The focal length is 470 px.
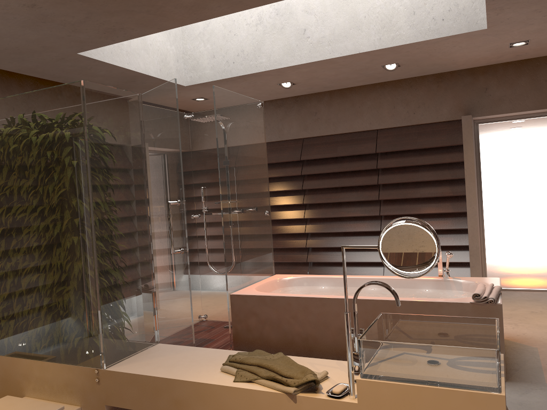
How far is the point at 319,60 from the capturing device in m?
4.39

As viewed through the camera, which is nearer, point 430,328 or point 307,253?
point 430,328

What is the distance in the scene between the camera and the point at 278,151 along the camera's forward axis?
6342 mm

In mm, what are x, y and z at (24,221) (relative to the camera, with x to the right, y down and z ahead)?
(-1118, 73, 2129)

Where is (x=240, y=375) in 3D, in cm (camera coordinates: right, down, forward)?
(-12, 64, 177)

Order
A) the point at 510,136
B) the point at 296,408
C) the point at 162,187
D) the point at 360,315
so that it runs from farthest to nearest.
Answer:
the point at 510,136 → the point at 162,187 → the point at 360,315 → the point at 296,408

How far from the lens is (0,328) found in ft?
7.34

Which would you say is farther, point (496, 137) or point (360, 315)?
point (496, 137)

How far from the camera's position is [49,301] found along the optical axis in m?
2.08

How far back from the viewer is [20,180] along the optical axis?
213 centimetres

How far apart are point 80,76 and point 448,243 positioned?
4.25m

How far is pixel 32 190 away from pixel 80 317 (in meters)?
0.60

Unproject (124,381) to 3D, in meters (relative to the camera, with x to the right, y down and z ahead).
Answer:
(-0.60, 0.72, 1.92)

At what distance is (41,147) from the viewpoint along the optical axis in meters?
2.06

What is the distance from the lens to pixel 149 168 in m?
3.96

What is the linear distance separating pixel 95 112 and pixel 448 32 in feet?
10.2

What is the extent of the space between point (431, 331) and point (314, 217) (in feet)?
14.3

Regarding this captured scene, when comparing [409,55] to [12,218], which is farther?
[409,55]

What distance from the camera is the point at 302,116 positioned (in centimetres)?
616

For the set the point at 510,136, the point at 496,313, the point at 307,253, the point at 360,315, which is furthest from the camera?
the point at 307,253

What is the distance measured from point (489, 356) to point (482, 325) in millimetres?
333

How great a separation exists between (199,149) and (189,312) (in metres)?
1.97

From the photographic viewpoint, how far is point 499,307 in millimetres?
3011
